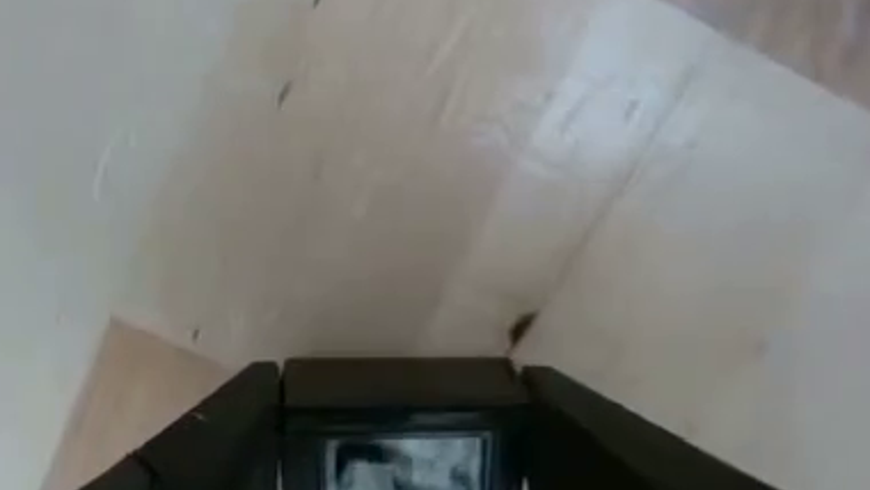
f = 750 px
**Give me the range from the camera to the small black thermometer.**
95 millimetres

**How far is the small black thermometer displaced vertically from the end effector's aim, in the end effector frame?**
down by 3 millimetres

